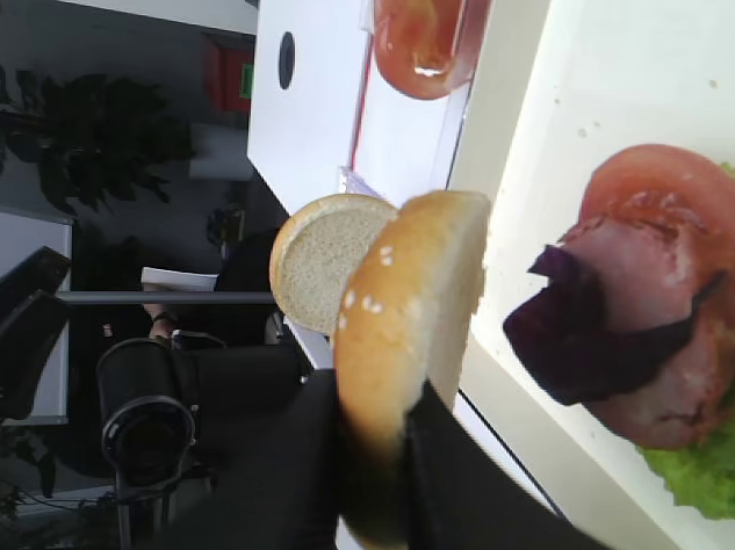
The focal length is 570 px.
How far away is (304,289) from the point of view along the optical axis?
0.325 m

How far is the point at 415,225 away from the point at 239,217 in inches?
129.66

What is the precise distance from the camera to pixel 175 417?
1.363 ft

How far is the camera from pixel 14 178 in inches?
110.06

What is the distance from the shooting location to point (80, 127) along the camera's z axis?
2.776 meters

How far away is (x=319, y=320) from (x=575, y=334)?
19.9cm

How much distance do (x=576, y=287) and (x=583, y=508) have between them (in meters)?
0.099

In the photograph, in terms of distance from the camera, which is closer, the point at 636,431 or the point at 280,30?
the point at 636,431

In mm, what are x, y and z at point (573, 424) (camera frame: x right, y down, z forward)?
(85, 62, 238)

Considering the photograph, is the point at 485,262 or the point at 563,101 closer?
the point at 563,101

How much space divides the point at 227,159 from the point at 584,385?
3111 millimetres

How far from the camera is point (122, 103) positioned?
2.780 m

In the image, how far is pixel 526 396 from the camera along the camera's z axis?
0.263 m

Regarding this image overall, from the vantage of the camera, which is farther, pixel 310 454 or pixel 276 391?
pixel 276 391

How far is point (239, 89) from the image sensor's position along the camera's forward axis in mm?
1556

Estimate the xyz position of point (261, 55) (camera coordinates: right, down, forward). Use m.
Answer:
(-0.129, -0.268, 0.686)

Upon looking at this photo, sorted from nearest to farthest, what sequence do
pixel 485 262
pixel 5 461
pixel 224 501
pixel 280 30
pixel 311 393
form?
pixel 224 501 < pixel 311 393 < pixel 485 262 < pixel 280 30 < pixel 5 461

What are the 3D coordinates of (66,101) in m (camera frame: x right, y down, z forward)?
(-1.432, -0.828, 2.709)

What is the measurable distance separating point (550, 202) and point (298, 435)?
188 millimetres

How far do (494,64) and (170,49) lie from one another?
285.3 centimetres

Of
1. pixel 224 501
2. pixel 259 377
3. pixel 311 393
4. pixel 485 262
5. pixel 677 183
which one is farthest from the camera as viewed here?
pixel 259 377

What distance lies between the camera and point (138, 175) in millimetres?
2971

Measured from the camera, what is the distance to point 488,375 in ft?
0.911
